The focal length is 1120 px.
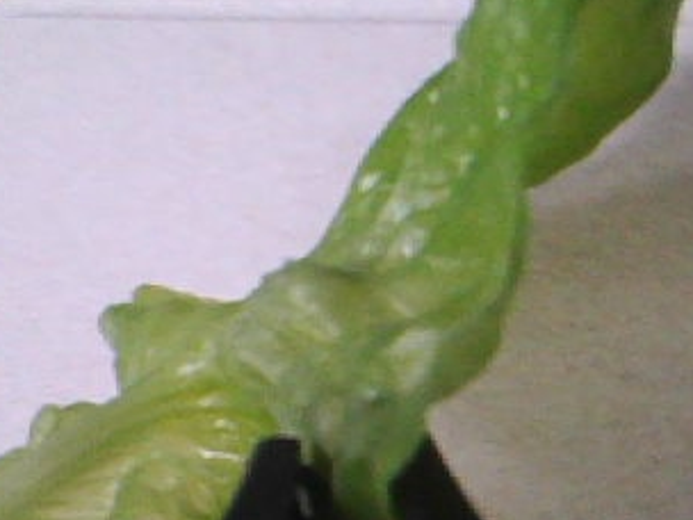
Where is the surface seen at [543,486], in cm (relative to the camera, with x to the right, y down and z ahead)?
(3.2, 3.7, 18.8)

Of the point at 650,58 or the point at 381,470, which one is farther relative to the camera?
the point at 650,58

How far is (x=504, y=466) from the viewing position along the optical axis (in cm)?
19.3

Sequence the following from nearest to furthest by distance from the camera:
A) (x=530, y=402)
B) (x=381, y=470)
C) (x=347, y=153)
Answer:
(x=381, y=470) → (x=530, y=402) → (x=347, y=153)

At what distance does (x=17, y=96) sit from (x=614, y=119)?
21.3 centimetres

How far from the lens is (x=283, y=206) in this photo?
24.3cm

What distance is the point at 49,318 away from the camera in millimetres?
266

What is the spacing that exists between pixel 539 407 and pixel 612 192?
4.1cm

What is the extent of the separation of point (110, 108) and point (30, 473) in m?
0.15

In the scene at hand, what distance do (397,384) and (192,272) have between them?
14.2cm

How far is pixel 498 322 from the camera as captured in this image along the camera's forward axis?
0.12 m

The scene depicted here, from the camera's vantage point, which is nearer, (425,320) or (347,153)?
(425,320)

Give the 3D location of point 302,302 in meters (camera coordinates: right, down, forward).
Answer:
(-0.005, 0.005, 0.124)

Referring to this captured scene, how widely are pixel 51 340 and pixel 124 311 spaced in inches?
4.22

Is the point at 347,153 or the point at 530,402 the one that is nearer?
the point at 530,402

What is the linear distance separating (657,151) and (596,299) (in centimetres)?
3.0

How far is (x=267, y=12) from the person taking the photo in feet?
0.88

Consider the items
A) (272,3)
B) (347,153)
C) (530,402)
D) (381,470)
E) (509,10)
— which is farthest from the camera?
(272,3)

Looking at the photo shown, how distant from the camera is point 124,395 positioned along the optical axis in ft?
0.48

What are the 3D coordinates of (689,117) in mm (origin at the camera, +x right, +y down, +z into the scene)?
(61, -25, 201)

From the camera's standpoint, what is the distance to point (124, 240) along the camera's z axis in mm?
263

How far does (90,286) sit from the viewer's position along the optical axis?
10.35 inches

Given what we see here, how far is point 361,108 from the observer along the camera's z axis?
9.54 inches
